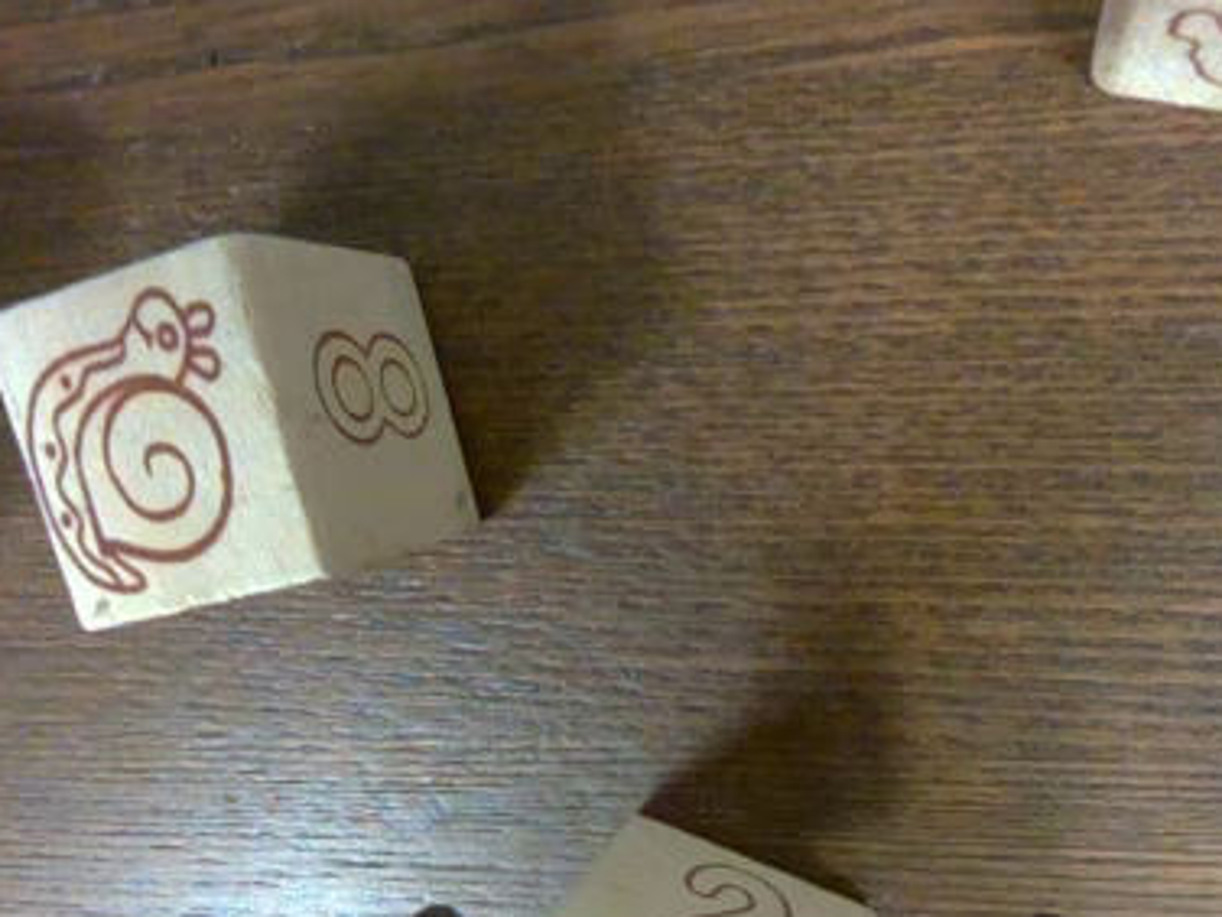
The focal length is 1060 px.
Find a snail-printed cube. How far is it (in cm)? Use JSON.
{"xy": [222, 385], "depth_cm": 9.1}
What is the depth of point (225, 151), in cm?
12.0
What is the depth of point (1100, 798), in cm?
11.2
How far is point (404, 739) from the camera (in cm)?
13.0
